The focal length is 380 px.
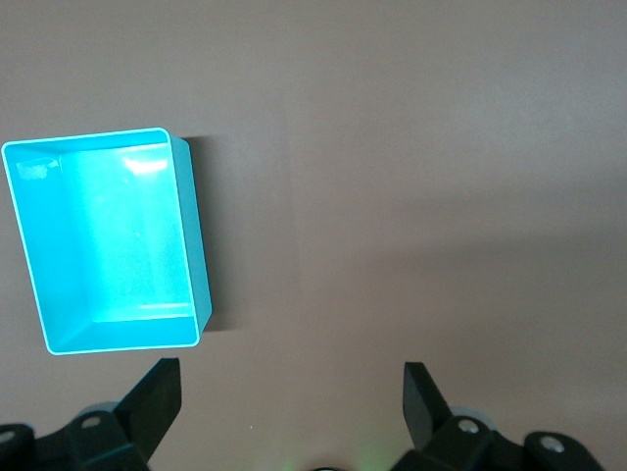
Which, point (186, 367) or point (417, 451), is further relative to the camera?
point (186, 367)

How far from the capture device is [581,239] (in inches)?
24.93

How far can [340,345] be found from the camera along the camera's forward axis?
0.676m

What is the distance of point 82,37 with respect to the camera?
592 millimetres

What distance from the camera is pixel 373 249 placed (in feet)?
2.111

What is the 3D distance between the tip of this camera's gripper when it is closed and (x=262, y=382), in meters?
0.571

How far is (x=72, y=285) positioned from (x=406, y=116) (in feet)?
2.054

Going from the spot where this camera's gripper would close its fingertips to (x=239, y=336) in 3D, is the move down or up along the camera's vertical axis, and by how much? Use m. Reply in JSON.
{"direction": "down", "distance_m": 0.109}

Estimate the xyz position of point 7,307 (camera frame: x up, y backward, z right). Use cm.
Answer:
(-12.2, -67.7, -55.6)

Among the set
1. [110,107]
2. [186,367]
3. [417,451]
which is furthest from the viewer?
[186,367]

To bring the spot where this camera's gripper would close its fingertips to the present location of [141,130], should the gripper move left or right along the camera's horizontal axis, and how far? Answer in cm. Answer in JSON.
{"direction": "left", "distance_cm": 22.4}

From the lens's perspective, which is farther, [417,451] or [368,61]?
[368,61]

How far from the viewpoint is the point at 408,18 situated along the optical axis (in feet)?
1.893

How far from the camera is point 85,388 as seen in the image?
0.702 metres

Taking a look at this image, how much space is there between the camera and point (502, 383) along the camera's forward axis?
683 millimetres

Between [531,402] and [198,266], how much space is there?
64.3 cm

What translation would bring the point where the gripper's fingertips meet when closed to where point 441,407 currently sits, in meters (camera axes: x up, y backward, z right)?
(0.011, 0.048, 0.049)

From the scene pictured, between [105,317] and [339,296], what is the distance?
422mm

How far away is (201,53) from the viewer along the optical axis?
1.943ft

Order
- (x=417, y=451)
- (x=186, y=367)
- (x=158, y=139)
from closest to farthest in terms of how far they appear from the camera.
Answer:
(x=417, y=451)
(x=158, y=139)
(x=186, y=367)

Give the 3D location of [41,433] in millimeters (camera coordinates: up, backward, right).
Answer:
(-369, -721, -526)

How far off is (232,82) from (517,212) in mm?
510

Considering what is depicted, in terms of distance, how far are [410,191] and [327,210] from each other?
0.140 meters

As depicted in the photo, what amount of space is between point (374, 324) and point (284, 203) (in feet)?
0.860

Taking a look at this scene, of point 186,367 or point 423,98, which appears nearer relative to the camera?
point 423,98

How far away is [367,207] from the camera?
631 mm

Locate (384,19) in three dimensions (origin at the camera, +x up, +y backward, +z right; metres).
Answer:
(0.338, -0.578, 0.104)
